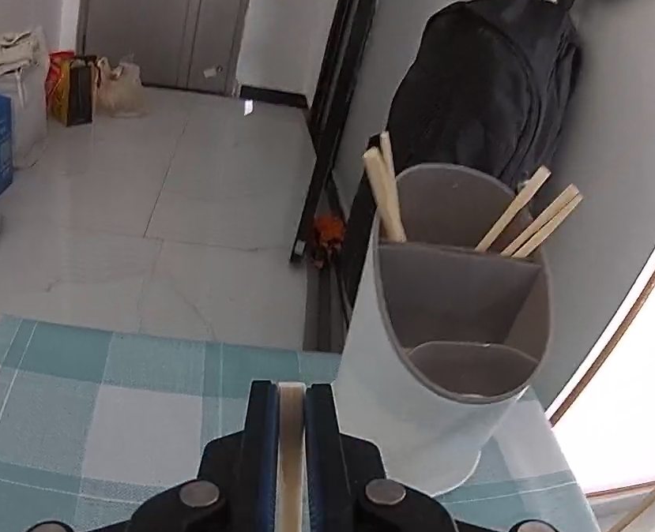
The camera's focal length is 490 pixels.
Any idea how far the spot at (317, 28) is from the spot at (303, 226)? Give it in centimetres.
149.3 centimetres.
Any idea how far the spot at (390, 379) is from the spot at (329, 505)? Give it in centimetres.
16.0 centimetres.
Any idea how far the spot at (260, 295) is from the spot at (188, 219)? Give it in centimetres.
35.4 centimetres.
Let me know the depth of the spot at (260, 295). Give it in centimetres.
108.7 centimetres.
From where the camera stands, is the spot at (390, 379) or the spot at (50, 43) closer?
The spot at (390, 379).
